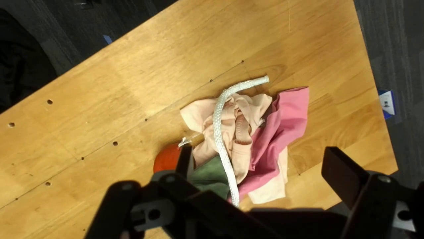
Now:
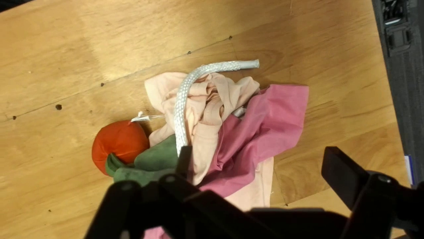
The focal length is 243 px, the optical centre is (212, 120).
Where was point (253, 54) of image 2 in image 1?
[262, 71]
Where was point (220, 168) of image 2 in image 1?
[253, 169]
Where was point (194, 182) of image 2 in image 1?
[237, 183]
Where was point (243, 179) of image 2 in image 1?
[271, 174]
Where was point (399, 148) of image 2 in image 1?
[381, 117]
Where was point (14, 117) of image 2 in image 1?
[82, 158]
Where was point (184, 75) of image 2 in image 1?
[211, 101]
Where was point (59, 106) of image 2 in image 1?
[116, 142]
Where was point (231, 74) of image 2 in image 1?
[246, 90]
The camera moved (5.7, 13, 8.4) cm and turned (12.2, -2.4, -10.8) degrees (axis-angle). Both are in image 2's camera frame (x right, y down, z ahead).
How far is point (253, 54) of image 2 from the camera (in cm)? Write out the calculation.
In image 1: (262, 71)
Lens distortion: small
Corrected for the turn = (262, 71) rotated by (-12.2, 2.4, 10.8) degrees = (275, 134)
Shift in y = 134 - 54 = 80 px
Pixels from centre = 134 - 120 = 14 px
Depth = (focal length · move down - pixels from centre · move ahead) / shift = (243 · 13 - 14 · 8.4) / 80 = (3159 - 117.6) / 80 = 3041.4 / 80 = 38.0 cm
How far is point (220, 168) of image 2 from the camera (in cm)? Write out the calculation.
In image 1: (253, 169)
Lens distortion: small
Corrected for the turn = (253, 169) rotated by (-12.2, 2.4, 10.8) degrees = (251, 235)
Shift in y = 235 - 168 = 67 px
Pixels from centre = 235 - 120 = 115 px
Depth = (focal length · move down - pixels from centre · move ahead) / shift = (243 · 13 - 115 · 8.4) / 67 = (3159 - 966) / 67 = 2193 / 67 = 32.7 cm
